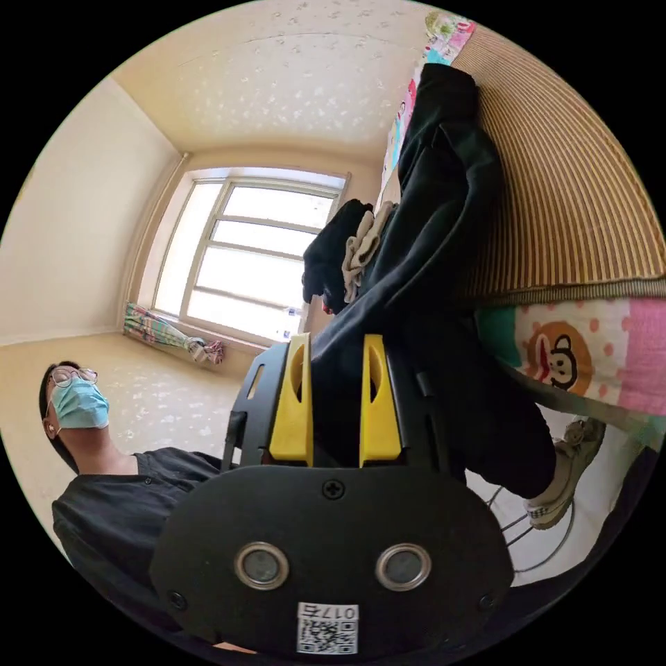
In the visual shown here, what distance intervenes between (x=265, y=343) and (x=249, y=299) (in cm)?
44.9

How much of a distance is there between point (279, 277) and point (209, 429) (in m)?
1.390

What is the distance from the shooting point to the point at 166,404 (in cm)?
86.1

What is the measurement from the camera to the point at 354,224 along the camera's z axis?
1.869ft

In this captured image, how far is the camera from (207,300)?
5.788 feet

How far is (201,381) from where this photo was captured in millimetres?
1321

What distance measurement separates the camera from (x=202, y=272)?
174.8cm

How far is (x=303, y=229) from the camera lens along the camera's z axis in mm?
1708

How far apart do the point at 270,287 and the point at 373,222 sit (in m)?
1.385

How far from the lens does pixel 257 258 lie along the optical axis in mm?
1731

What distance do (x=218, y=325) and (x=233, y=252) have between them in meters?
0.746

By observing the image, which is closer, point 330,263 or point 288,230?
point 330,263

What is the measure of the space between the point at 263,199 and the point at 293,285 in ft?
3.504

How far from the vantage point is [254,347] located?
1.615 metres

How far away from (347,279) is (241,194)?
6.918ft

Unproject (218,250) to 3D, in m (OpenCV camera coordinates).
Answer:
(-1.184, -0.931, 1.729)

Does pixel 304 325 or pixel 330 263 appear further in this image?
pixel 304 325

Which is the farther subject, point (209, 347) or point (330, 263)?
point (209, 347)

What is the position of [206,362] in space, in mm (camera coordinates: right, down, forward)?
(-1144, 210, 1576)

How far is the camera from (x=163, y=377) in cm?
112.7

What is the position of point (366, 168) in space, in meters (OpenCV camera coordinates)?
(0.341, -1.617, 1.413)
